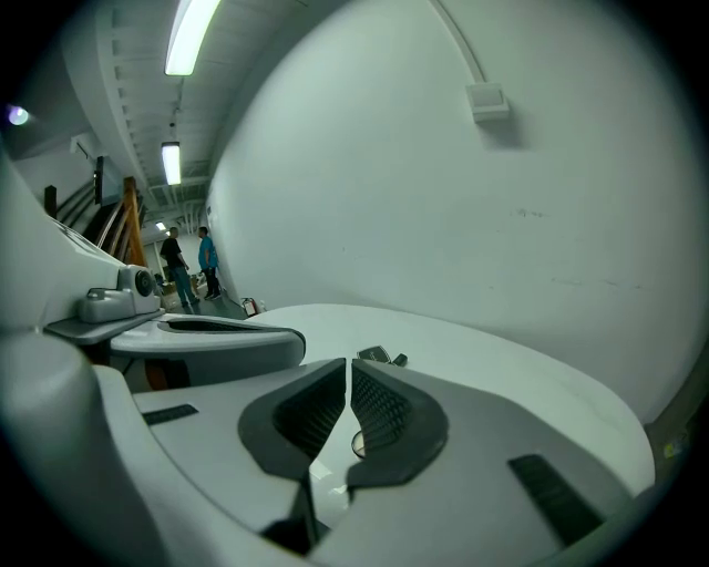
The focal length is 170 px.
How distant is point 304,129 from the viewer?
23.52 inches

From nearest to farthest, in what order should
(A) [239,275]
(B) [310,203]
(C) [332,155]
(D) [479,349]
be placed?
(D) [479,349] < (C) [332,155] < (B) [310,203] < (A) [239,275]

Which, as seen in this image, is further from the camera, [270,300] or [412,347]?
[270,300]

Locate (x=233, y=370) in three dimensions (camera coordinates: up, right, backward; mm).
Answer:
(-44, -57, -65)

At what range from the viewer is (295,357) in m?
0.095

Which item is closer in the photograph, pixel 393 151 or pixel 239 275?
pixel 393 151

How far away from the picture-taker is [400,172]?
17.06 inches

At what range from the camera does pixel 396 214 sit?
0.489m

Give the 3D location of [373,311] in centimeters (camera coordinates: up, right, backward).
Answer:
(-11.8, 8.0, -59.4)

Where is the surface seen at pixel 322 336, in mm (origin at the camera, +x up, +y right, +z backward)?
(-173, -87, -490)

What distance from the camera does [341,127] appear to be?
0.490 meters

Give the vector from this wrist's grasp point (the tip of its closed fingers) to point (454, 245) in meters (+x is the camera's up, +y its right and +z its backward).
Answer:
(0.145, 0.285, -0.300)

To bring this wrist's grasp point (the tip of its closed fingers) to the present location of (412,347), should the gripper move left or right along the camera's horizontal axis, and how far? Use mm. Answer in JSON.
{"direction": "right", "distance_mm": 163}

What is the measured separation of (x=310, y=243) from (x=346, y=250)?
229 mm

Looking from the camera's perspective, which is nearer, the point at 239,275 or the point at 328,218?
the point at 328,218

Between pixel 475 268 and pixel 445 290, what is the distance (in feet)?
0.352

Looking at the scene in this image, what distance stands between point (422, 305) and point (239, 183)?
170.4cm

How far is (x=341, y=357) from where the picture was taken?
1.310 feet

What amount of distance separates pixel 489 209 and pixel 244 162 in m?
1.637

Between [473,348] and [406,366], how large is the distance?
183mm

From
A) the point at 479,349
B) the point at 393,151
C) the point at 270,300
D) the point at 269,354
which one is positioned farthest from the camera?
the point at 270,300

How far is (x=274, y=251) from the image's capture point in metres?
1.075

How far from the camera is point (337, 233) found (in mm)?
664

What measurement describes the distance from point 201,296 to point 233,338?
470.9cm

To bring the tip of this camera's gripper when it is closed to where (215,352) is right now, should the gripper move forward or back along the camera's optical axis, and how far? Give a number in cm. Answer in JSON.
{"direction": "back", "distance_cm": 4.8}

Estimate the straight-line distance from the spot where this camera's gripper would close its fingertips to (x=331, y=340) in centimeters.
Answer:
38.6

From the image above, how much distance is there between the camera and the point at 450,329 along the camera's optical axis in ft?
1.420
